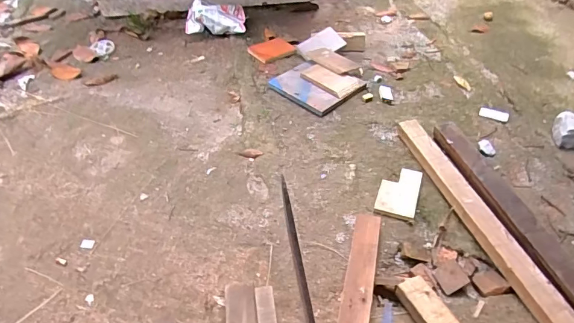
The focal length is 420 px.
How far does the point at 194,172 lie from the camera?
3.935 ft

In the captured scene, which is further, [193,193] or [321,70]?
[321,70]

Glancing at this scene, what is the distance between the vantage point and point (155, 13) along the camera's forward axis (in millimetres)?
1828

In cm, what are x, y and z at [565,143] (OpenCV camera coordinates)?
(80.1, -5.3, 120.3)

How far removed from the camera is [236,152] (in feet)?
4.08

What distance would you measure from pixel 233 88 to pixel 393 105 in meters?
0.56

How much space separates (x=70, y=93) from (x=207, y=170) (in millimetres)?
675

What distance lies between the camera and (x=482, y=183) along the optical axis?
3.526ft

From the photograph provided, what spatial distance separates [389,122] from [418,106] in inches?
5.36

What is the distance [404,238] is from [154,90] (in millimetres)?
1016

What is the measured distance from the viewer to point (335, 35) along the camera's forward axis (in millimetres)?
1614

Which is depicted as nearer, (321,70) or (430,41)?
(321,70)

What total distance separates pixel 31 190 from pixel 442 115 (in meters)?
1.25

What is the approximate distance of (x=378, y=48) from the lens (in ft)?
5.51

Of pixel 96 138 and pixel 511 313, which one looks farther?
pixel 96 138

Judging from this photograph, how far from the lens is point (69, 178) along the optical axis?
119.7cm

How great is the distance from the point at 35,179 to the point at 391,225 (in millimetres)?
997

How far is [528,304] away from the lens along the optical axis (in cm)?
87.3

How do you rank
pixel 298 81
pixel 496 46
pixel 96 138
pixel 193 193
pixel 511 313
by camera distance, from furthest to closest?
pixel 496 46 > pixel 298 81 > pixel 96 138 > pixel 193 193 > pixel 511 313

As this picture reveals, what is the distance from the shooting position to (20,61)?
63.33 inches

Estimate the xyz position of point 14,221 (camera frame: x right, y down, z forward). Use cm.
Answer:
(-69.8, 15.3, 107.2)

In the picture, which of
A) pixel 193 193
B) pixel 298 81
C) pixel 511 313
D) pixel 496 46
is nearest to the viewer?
pixel 511 313

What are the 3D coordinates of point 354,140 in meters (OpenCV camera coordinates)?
(0.206, -0.063, 1.275)
